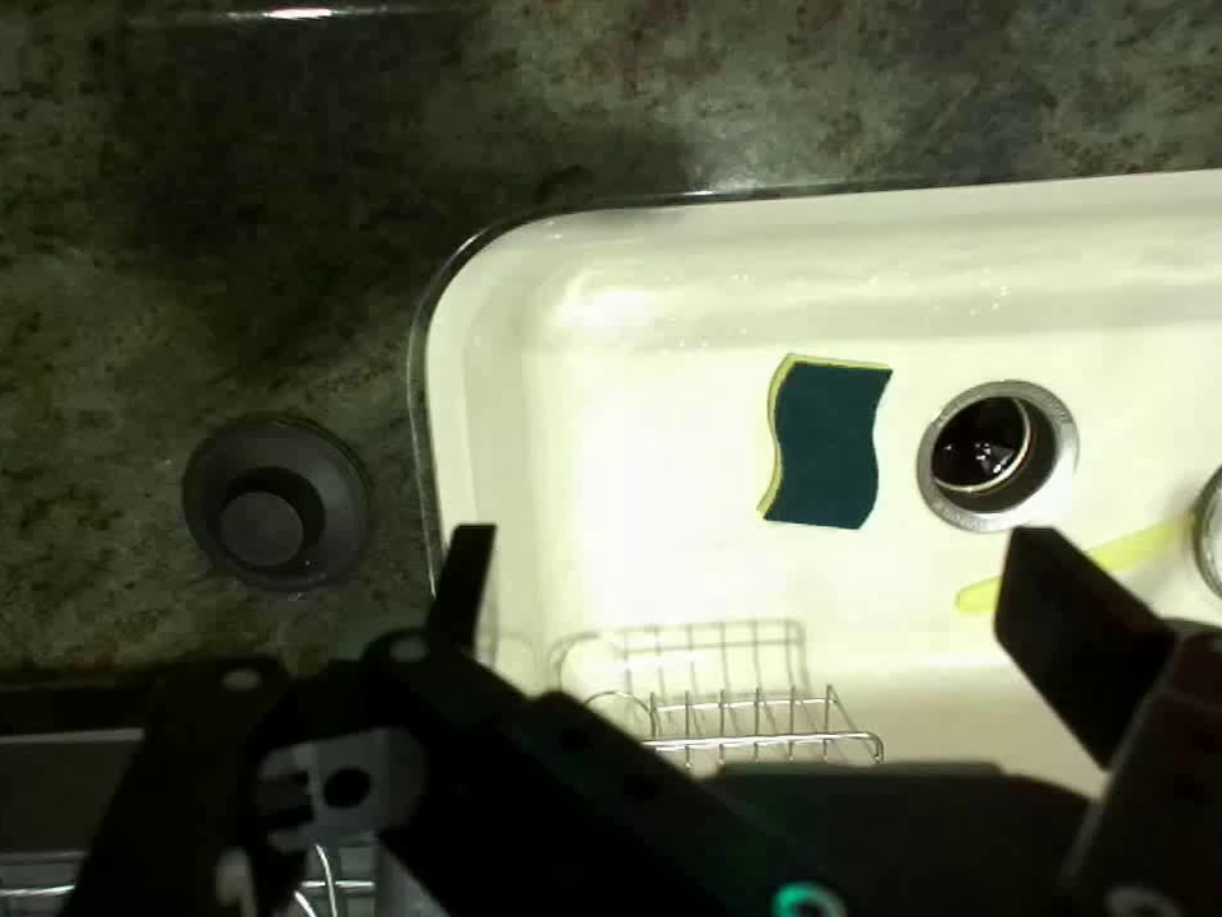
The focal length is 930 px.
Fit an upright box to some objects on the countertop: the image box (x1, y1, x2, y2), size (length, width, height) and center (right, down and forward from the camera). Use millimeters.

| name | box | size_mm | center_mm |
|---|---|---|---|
| black sink stopper | [182, 416, 369, 591] | [80, 75, 33] | [-147, 22, 407] |

